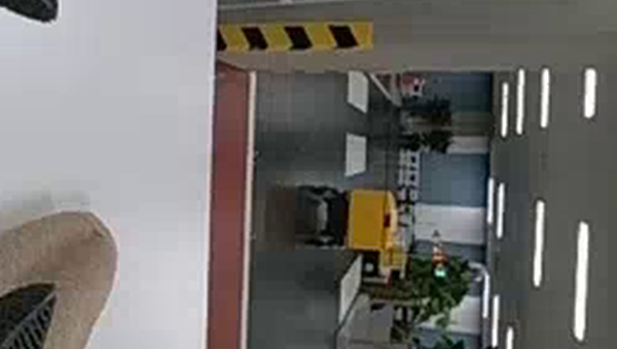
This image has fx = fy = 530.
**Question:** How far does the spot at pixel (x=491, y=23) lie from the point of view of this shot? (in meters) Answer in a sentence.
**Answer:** The camera depth at the spot at pixel (x=491, y=23) is 2.00 m.

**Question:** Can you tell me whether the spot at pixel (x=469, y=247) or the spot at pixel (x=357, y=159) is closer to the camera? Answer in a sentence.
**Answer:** In this photo, of the spot at pixel (x=469, y=247) and the spot at pixel (x=357, y=159), the one closer to the camera is the spot at pixel (x=357, y=159).

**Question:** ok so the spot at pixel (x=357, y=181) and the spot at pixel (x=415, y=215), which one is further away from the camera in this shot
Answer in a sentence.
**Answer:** Between the spot at pixel (x=415, y=215) and the spot at pixel (x=357, y=181), the one that lies farther from the camera is the spot at pixel (x=415, y=215).

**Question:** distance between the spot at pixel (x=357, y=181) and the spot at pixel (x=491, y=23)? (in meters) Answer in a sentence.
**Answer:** The 3D distance between the spot at pixel (x=357, y=181) and the spot at pixel (x=491, y=23) comes to 5.74 m.

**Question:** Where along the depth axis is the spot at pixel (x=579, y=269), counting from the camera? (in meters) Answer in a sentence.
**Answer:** The spot at pixel (x=579, y=269) sits 6.03 m from the camera.

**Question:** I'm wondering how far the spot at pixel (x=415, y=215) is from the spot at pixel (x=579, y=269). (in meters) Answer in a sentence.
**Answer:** The distance separating the spot at pixel (x=579, y=269) and the spot at pixel (x=415, y=215) is roughly 8.39 m.

